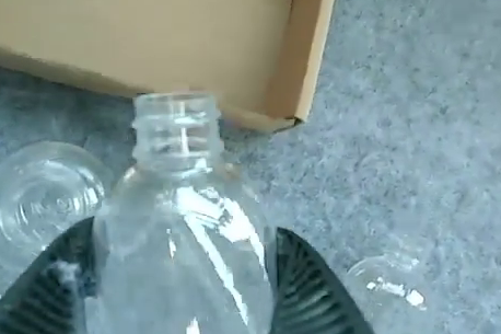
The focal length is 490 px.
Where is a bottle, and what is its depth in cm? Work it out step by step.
Position in the image: (185, 239)
Opposite edges: (96, 250), (275, 250)
Span in the image = 275 − 96 = 179 px
True span ≈ 4.1 cm
Depth = focal length × true span ÷ span in the image = 490 × 4.1 ÷ 179 = 11.2 cm
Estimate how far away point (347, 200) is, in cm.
24.7
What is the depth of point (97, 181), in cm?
23.1
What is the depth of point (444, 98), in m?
0.26
